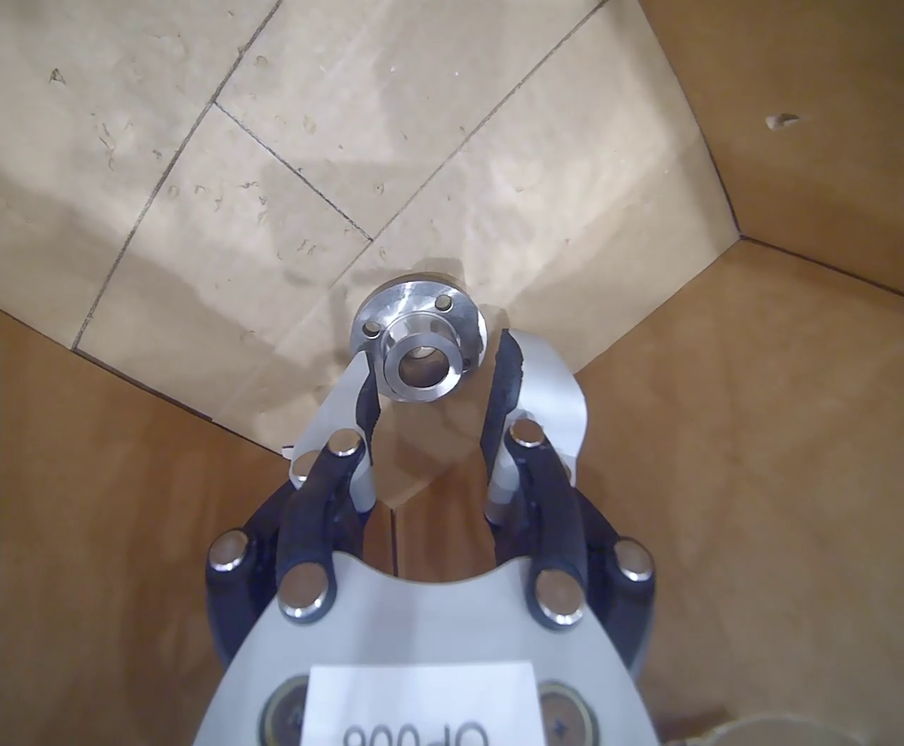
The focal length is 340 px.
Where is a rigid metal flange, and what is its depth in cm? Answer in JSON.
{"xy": [421, 330], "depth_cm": 12.6}
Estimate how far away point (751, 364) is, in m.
0.110
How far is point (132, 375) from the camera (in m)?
0.138
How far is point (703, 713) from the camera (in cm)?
7.3
